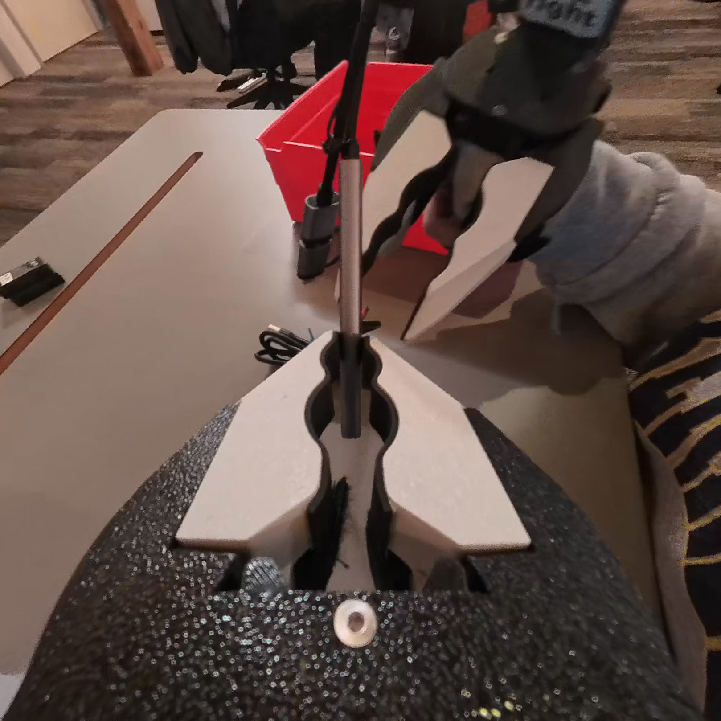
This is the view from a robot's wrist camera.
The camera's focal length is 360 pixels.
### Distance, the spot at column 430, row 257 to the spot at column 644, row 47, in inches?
I'd say 127.4 in.

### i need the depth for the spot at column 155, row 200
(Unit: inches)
It's about 20.7 in away.

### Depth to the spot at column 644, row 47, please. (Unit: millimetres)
Its depth is about 2411 mm.

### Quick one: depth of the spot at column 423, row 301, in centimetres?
I'd say 16.6 cm.

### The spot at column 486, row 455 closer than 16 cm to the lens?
Yep.

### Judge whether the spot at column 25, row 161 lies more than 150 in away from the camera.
Nope.

